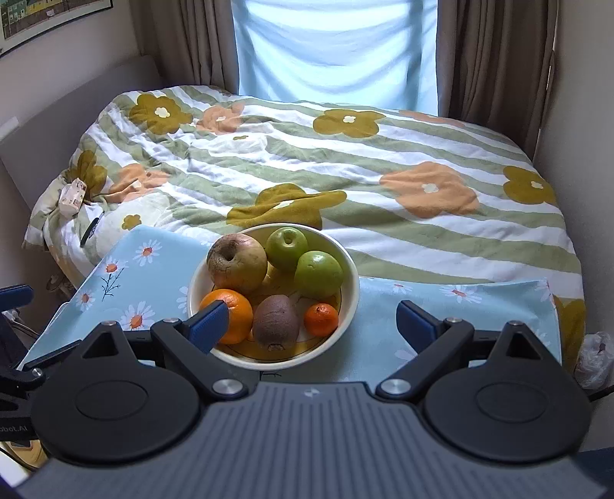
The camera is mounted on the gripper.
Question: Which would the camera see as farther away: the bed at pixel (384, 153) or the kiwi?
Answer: the bed

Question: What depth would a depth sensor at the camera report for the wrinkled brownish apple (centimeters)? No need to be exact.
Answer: 30 cm

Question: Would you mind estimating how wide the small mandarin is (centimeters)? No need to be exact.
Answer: 4 cm

